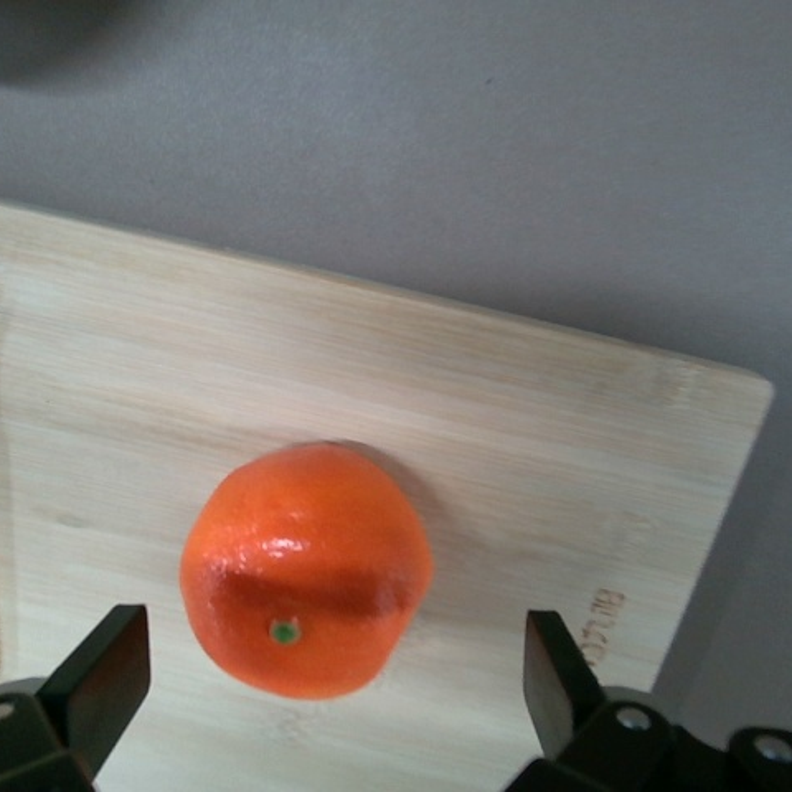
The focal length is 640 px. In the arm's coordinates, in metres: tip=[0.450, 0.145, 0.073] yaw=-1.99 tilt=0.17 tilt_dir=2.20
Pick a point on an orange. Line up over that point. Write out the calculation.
Orange: at (304, 576)
Where the gripper would land: (342, 625)
Error right in the image ≈ -0.011 m
Error up in the image ≈ 0.014 m
Image right, in the arm's axes = (cos(yaw), sin(yaw)) = (cos(-1.99), sin(-1.99)) = (-0.407, -0.913)
Image up, in the arm's axes = (-sin(yaw), cos(yaw)) = (0.913, -0.407)
Move = error right * image right + error up * image up = -0.011 * (-0.407, -0.913) + 0.014 * (0.913, -0.407) = (0.017, 0.004) m
Goal = tip + move = (0.450, 0.145) + (0.017, 0.004) = (0.467, 0.149) m
Distance to move = sqrt(0.017^2 + 0.004^2) = 0.017 m
Lined up already (within 0.02 m)? 0.017 < 0.02, so yes
